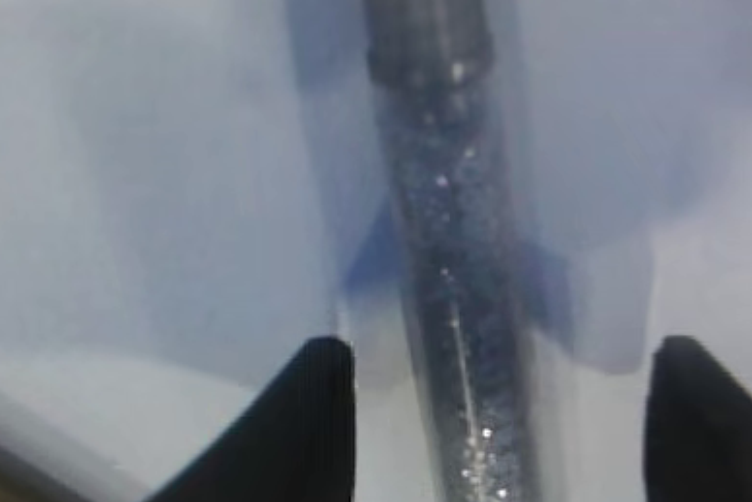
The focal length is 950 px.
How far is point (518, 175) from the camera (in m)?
0.117
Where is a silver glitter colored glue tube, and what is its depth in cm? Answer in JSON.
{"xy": [429, 128], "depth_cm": 10.4}
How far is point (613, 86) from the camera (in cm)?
11.3
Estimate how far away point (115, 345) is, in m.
0.122
